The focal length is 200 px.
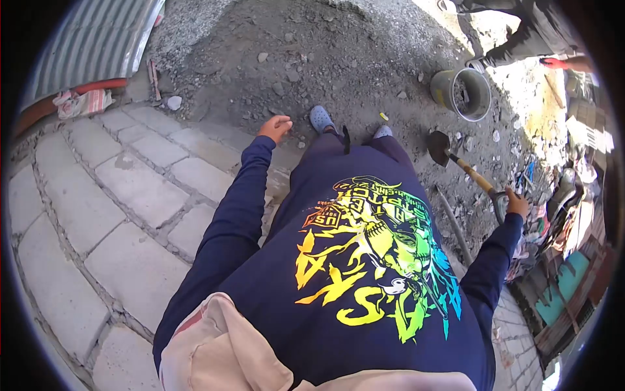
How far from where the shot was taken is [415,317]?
0.13m

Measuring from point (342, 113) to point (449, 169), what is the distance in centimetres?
95.0

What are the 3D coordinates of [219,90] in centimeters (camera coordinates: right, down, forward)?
(-58.9, -68.1, 101.6)

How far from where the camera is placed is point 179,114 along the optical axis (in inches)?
35.22

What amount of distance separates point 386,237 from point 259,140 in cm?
42.5

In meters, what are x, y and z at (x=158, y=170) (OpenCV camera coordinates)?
(-0.561, -0.108, 0.558)

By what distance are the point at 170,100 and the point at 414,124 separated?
1.55m

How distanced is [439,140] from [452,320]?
126.1cm

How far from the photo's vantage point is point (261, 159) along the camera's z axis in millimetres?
467

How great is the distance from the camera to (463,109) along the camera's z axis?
0.88 m

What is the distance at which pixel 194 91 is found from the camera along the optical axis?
2.872ft

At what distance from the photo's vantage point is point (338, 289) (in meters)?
0.15

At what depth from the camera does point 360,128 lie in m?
1.24

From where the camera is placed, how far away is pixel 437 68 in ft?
2.84

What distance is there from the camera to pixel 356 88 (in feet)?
3.65

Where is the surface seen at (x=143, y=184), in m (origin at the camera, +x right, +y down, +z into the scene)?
(-0.546, -0.049, 0.468)

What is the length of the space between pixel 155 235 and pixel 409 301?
0.55 meters

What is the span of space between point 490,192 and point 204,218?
924mm
